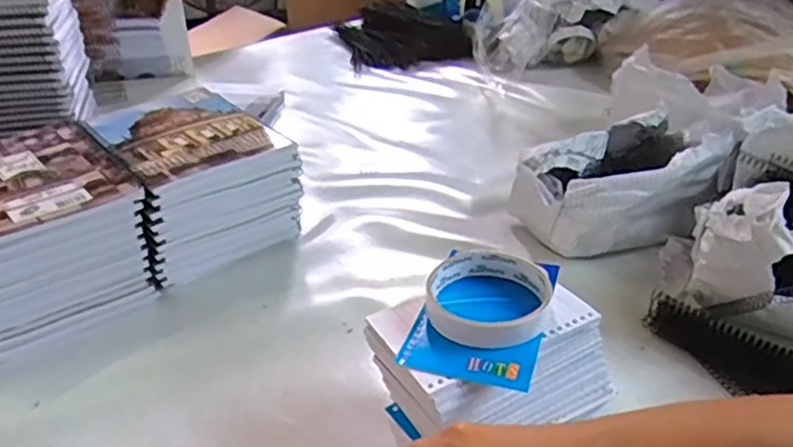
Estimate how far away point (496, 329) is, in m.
0.43
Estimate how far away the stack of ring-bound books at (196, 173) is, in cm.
72.3
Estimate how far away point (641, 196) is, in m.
0.64
